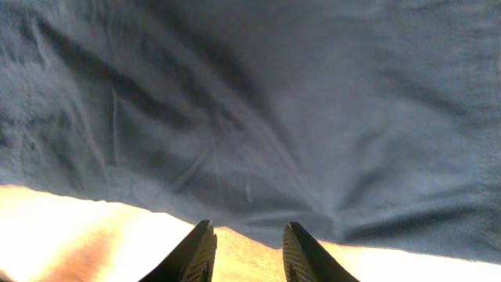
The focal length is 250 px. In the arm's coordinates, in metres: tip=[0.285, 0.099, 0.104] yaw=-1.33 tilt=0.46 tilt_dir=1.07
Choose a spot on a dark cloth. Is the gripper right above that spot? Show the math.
Dark cloth: at (253, 114)
Going straight down, the gripper lands at: (298, 168)
Gap right in the picture ≈ -0.037 m
Gap up in the picture ≈ 0.041 m
Picture right, in the arm's axes = (cos(yaw), sin(yaw)) = (cos(-1.33), sin(-1.33)) = (0.238, -0.971)
Picture up, in the arm's axes = (-sin(yaw), cos(yaw)) = (0.971, 0.238)
Move = gap right * picture right + gap up * picture up = -0.037 * (0.238, -0.971) + 0.041 * (0.971, 0.238) = (0.031, 0.046) m
Goal = tip + move = (0.285, 0.099) + (0.031, 0.046) = (0.316, 0.145) m
Distance to move = sqrt(0.031^2 + 0.046^2) = 0.055 m
Lined up (within 0.02 m)? 0.055 >= 0.02, so no
